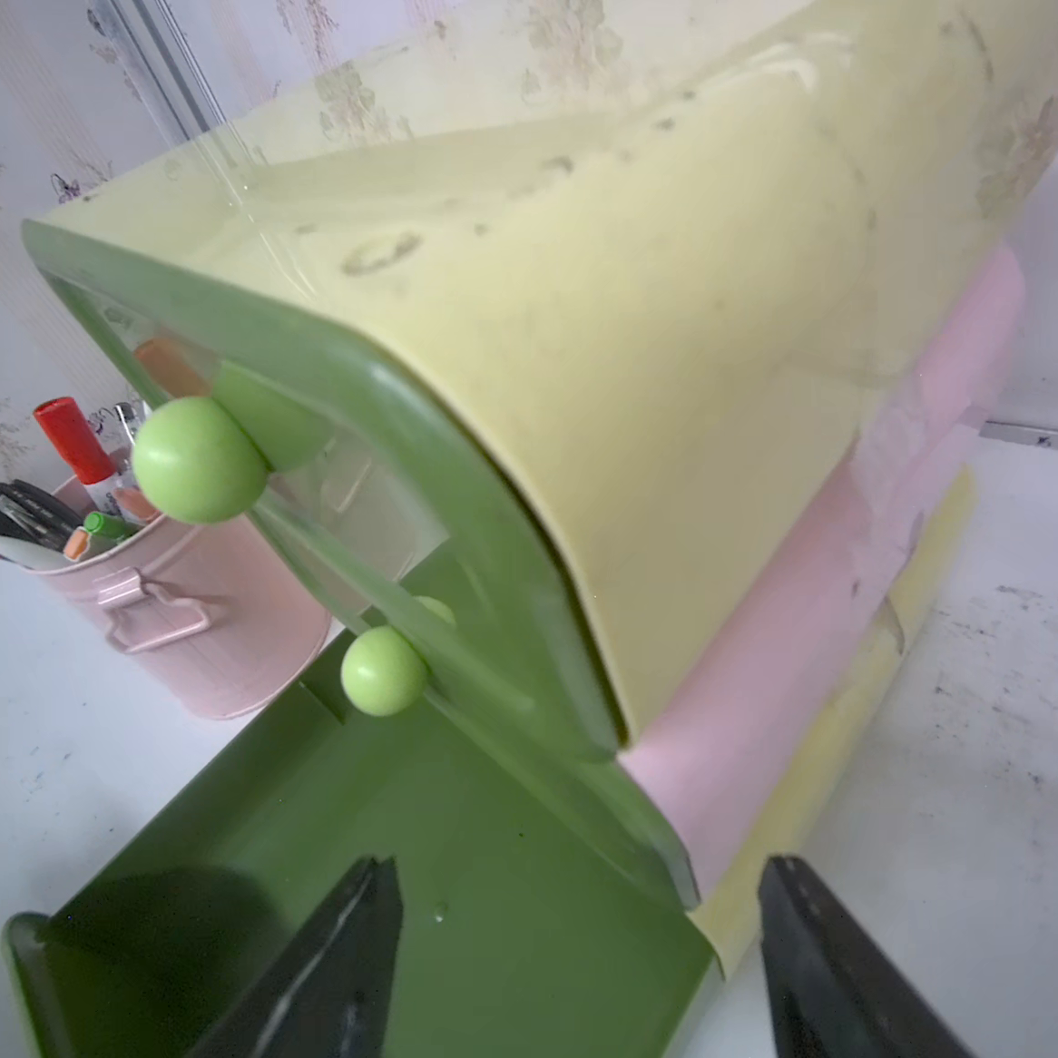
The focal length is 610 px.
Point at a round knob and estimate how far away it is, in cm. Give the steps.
Location: (200, 466)
Opposite edges: (155, 505), (237, 424)
Apparent span = √((237 - 155)² + (505 - 424)²) = 115 px
True span ≈ 2.1 cm
Depth = focal length × true span / apparent span = 610 × 2.1 / 115 = 11.1 cm
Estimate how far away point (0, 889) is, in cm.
29.4
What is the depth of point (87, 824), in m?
0.308
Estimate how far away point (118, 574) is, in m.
0.259
